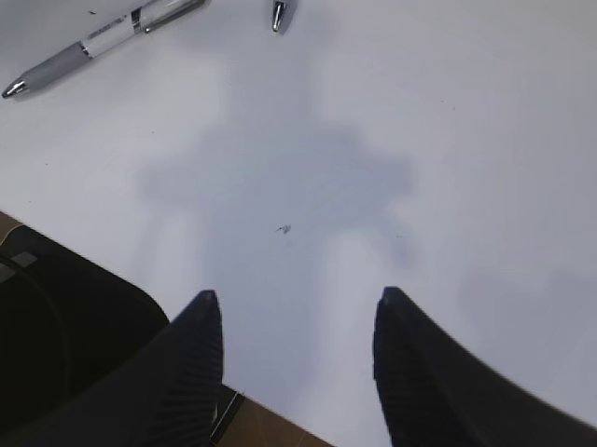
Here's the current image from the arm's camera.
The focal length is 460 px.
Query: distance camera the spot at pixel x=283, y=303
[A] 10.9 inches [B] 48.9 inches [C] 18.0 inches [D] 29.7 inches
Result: [A]
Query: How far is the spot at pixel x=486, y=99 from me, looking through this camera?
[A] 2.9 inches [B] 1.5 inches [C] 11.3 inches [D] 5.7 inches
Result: [C]
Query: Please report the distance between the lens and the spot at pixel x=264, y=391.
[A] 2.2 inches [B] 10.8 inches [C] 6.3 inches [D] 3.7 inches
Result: [B]
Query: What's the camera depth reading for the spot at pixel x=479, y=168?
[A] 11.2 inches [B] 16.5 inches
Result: [A]
